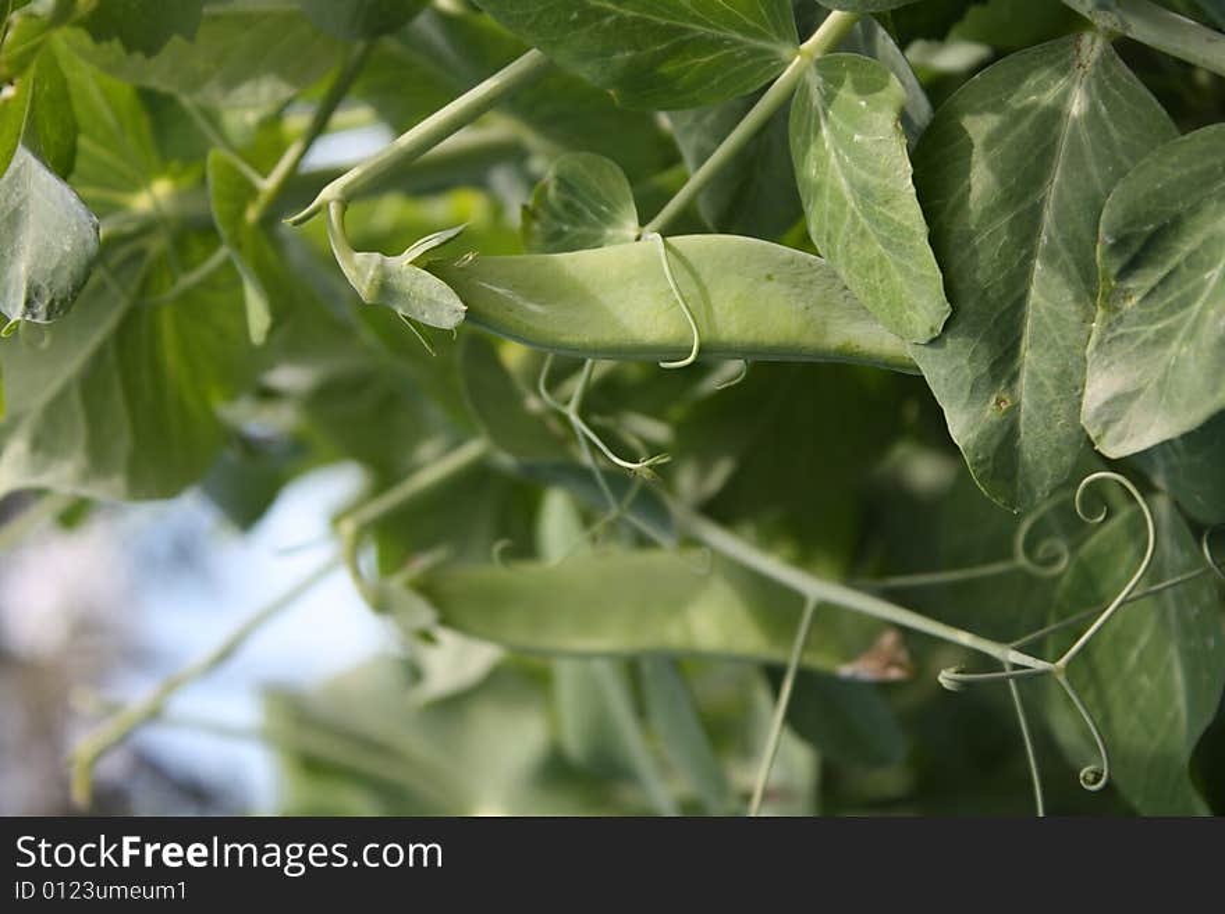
physical length of the sunlit leaf located at (1025, 252) (inches)	2
farther from viewpoint the sunlit leaf located at (1025, 252) vs the thin stem located at (838, 590)	thin stem
viewer distance to the curled tendril located at (1139, 569) (inches)	11
distance between the pea pod located at (650, 319) and the curled tendril located at (1139, 569) (inches)	3
